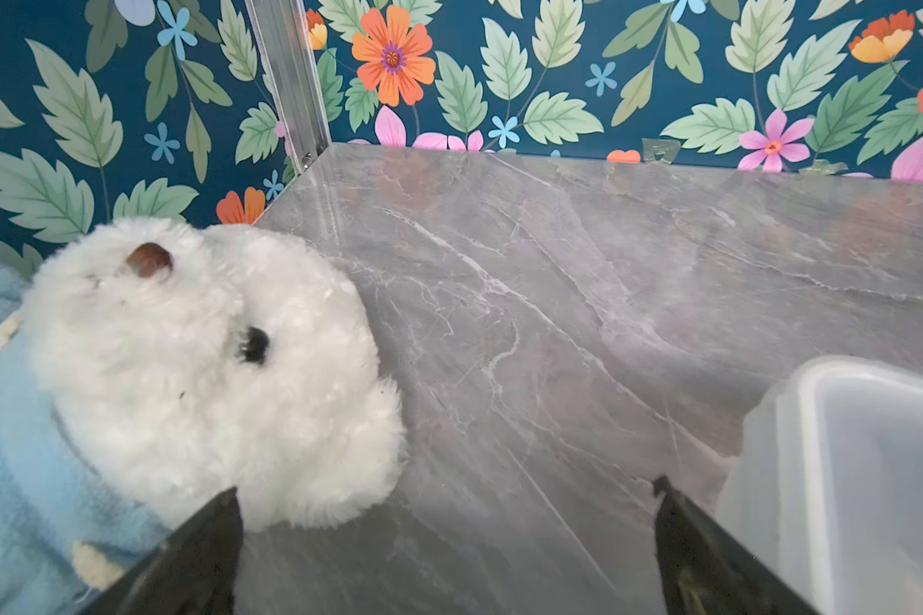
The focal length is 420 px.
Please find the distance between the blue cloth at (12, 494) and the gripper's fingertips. 12.5cm.
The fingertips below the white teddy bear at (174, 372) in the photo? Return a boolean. True.
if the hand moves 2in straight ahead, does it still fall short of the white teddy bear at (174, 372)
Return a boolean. False
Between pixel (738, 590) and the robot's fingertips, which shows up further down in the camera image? Pixel (738, 590).
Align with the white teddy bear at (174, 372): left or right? Left.
